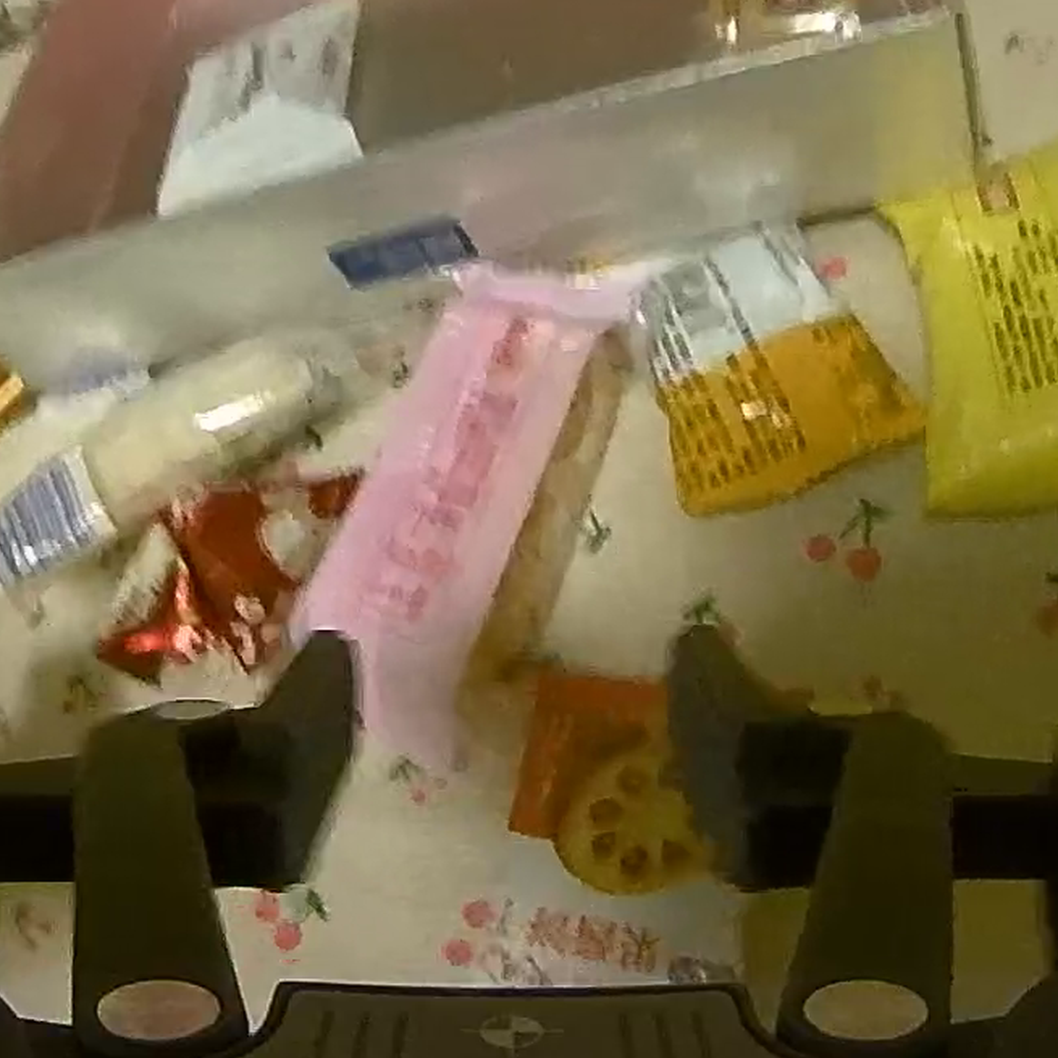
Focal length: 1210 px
[request] Turn the image a quarter turn anticlockwise: which of the lotus-root chip packet located at (x=611, y=806) or the orange packet located at (x=772, y=386) is then nearer the left-hand edge?
a. the orange packet b. the lotus-root chip packet
[reply] a
[request] In the camera view, does sliding the lotus-root chip packet located at (x=611, y=806) toward the orange packet located at (x=772, y=386) mean moving it right or left?
a. left b. right
[reply] b
[request] Between the orange packet located at (x=772, y=386) and the image centre, which has the smaller pixel x-coordinate, the centre or the object?
a. the centre b. the object
[reply] a
